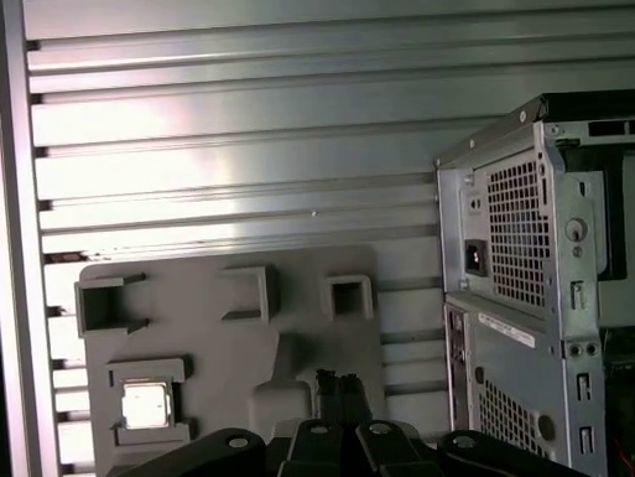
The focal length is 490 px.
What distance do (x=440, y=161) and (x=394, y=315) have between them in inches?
4.68

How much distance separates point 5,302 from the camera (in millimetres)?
364

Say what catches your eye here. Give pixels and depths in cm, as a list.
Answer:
- grey fixture plate [296, 317]: 36.4 cm
- open computer case [519, 243]: 26.6 cm
- cpu [147, 405]: 34.8 cm

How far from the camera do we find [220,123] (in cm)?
36.8

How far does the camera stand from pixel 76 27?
1.199 ft

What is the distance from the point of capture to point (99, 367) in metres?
0.360

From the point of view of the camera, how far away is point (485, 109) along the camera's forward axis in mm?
371

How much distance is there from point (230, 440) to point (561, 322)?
0.151 metres

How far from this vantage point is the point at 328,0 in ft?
1.207

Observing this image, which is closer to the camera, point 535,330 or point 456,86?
point 535,330

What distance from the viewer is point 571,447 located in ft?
0.655

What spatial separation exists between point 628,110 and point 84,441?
405 millimetres

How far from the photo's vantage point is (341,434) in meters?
0.112

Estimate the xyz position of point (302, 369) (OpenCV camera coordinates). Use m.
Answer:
(-0.011, 0.098, 0.364)

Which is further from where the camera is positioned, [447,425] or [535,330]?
[447,425]

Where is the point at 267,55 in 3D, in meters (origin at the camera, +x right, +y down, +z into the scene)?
(-0.037, -0.138, 0.368)

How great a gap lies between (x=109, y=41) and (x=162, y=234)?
0.493ft
